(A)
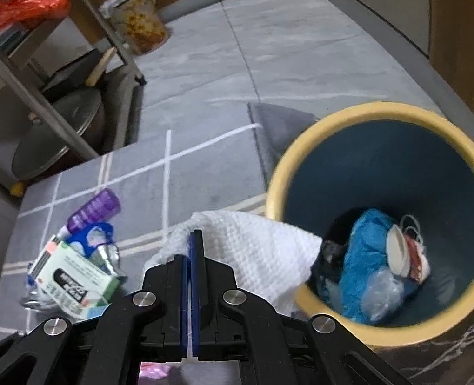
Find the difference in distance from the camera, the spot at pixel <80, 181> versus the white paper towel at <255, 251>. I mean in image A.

315 mm

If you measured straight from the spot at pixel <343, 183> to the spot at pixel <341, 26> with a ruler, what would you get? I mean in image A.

771 mm

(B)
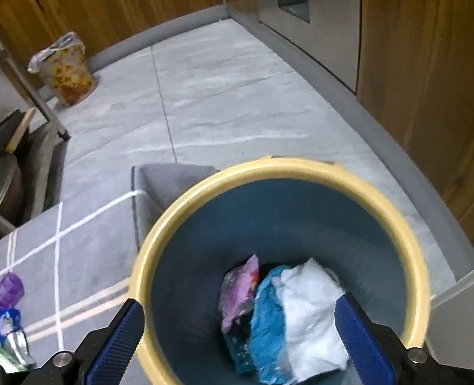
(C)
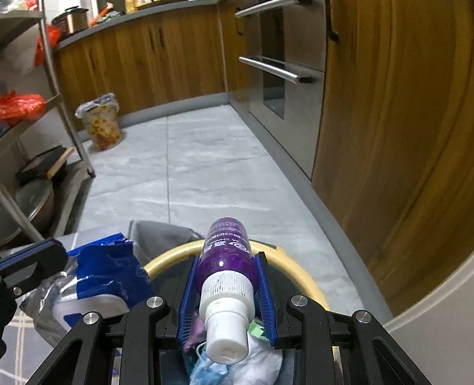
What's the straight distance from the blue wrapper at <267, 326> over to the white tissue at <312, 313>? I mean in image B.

94 mm

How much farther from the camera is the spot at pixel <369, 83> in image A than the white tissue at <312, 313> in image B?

386 mm

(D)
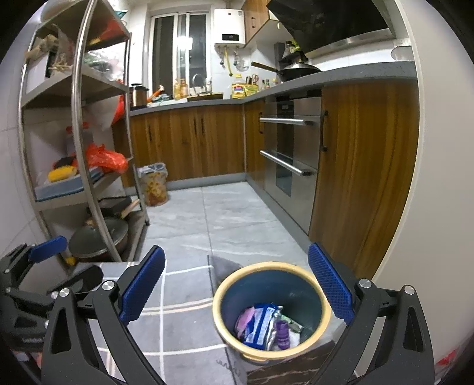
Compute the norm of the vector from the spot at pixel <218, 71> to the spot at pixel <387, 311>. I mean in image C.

1506 mm

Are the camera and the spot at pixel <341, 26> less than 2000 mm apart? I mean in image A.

yes

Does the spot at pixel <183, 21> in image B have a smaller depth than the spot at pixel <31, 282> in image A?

no

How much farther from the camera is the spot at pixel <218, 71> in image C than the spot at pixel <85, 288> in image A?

1015 mm

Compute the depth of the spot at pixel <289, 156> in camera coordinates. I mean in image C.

740 mm

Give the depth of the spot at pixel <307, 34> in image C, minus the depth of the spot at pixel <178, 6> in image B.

-775 mm

